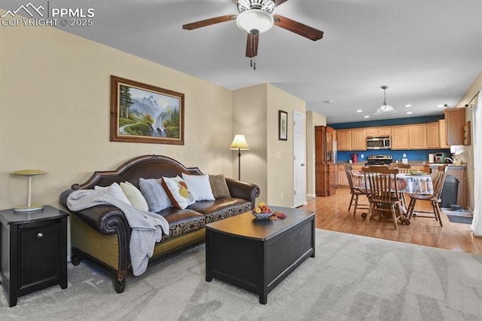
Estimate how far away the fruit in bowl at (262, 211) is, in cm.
244.1
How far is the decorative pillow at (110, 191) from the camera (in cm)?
254.9
